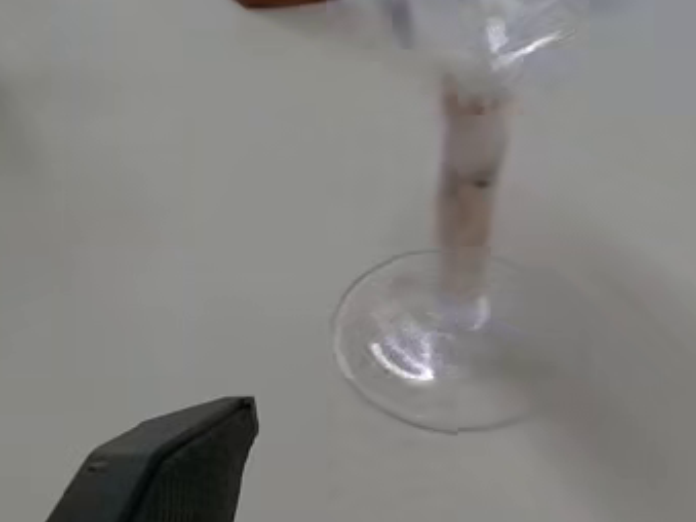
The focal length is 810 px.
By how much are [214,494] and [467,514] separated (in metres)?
0.108

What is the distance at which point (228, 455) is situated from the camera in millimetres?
93

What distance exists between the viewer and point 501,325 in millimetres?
227

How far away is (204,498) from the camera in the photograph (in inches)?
3.29

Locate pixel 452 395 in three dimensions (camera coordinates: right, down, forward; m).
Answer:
(0.028, 0.035, 0.210)

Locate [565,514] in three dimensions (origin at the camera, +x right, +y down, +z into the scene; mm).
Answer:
(50, 59, 179)

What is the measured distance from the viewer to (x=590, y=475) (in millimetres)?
188

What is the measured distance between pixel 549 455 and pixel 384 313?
6.3 cm

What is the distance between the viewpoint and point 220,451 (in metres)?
0.090

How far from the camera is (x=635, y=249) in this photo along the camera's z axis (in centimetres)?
24.7

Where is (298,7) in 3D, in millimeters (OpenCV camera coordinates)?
(-20, -111, 375)

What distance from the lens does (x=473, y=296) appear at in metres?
0.216

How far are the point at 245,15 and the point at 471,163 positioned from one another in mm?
222

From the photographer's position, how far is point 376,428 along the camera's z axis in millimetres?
202

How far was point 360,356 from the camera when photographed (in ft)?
0.722
